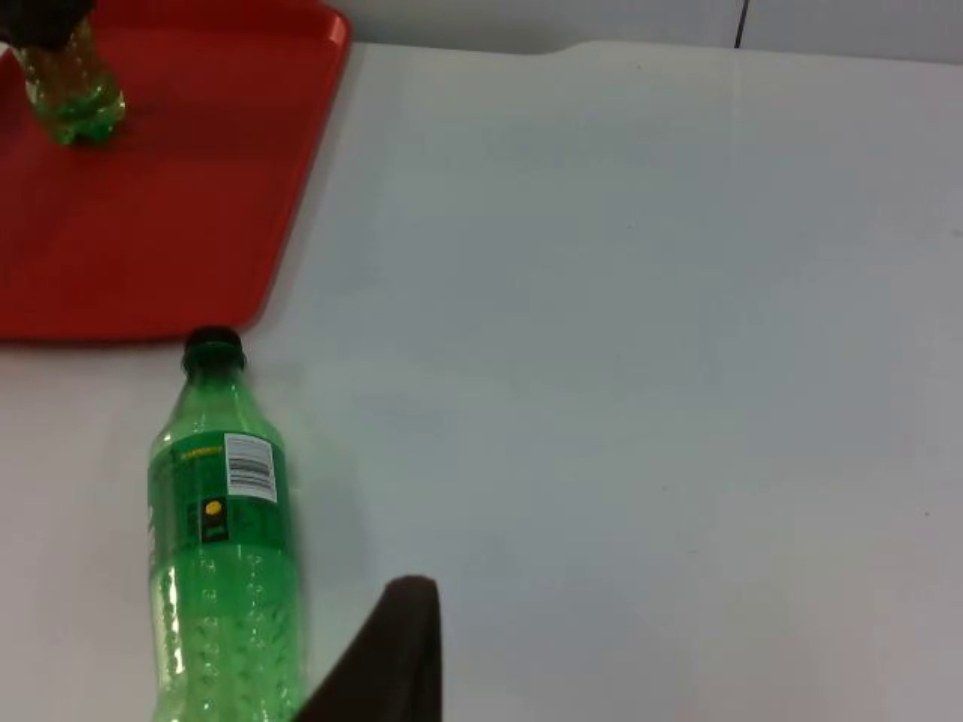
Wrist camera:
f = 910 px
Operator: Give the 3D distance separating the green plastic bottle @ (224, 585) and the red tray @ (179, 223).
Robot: 11.5 inches.
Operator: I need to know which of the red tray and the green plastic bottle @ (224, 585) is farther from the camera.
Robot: The red tray.
